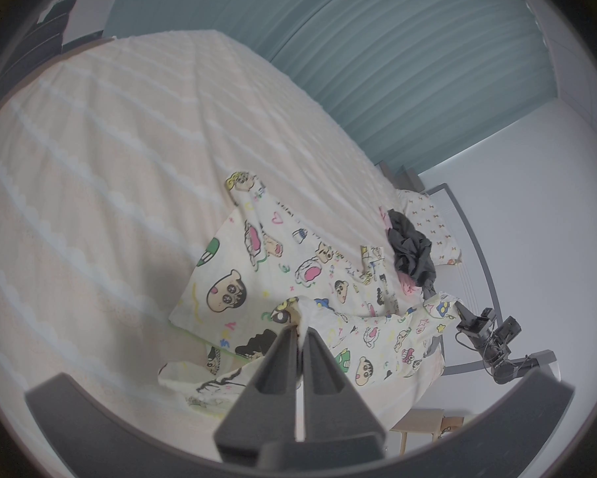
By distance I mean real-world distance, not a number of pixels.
Query: What's the spatial distance between the spot at pixel (235,236) and the spot at pixel (424,189)?
Result: 190.0cm
Query: The spot at pixel (424,189) is how far from the camera?
Result: 144.9cm
Query: Is it the case that the spot at pixel (235,236) lies farther from the camera than the spot at pixel (337,144)? Yes or no?
Result: no
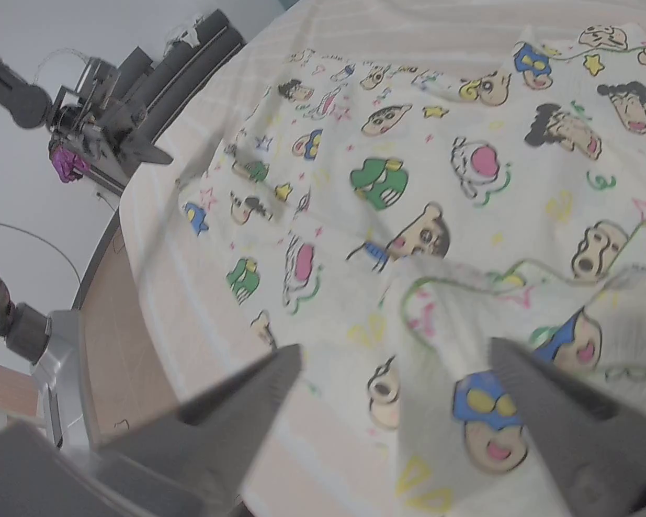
Query: What's the spatial distance between the spot at pixel (240,272) and the spot at pixel (262,19)?
Result: 245.2cm
Query: The spot at pixel (573,90) is how far from the camera?
Result: 12.3cm
Query: Is it the case that the spot at pixel (240,272) lies farther from the camera than the spot at pixel (627,123)? Yes or no?
Result: yes
